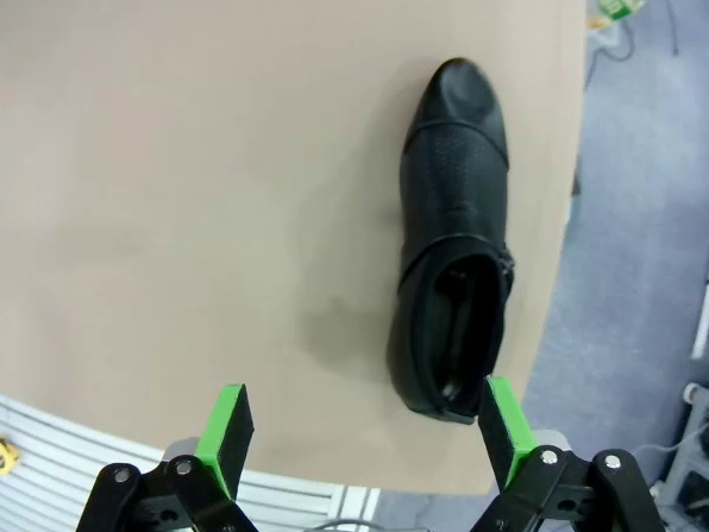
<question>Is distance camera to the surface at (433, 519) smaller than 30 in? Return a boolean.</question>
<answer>False</answer>
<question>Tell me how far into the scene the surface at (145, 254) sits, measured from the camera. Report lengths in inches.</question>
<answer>13 in.</answer>
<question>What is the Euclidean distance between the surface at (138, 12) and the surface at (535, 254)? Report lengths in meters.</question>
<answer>0.41 m.</answer>
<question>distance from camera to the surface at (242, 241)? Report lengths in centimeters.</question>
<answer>33 cm.</answer>
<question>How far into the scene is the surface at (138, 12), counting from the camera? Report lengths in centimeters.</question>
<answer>30 cm.</answer>
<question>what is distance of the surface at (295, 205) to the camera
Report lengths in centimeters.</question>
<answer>33 cm.</answer>
